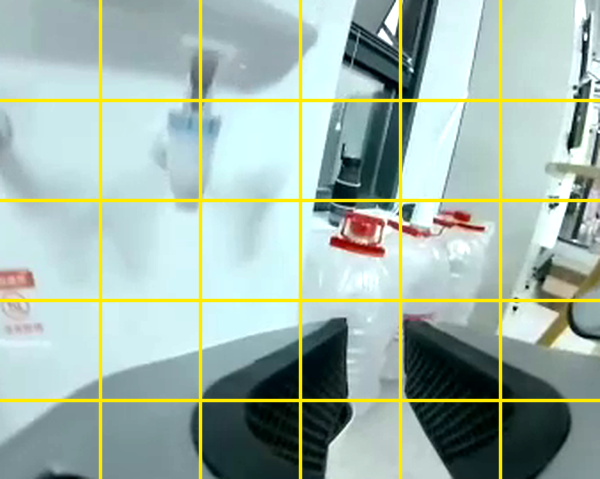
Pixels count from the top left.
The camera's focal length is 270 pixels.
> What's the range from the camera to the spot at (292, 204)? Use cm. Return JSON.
{"result_cm": 19.3}
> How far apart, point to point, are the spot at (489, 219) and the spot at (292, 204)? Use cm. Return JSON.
{"result_cm": 101.2}
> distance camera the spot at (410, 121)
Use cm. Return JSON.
{"result_cm": 111.0}
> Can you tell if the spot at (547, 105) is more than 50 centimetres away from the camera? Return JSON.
{"result": true}
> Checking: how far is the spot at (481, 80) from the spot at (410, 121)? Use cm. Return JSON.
{"result_cm": 38.5}
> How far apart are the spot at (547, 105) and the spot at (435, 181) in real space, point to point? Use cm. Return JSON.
{"result_cm": 55.9}
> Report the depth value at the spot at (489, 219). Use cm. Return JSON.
{"result_cm": 88.2}
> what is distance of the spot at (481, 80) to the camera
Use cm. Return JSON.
{"result_cm": 80.7}
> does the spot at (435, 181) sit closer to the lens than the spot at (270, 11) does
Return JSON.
{"result": false}
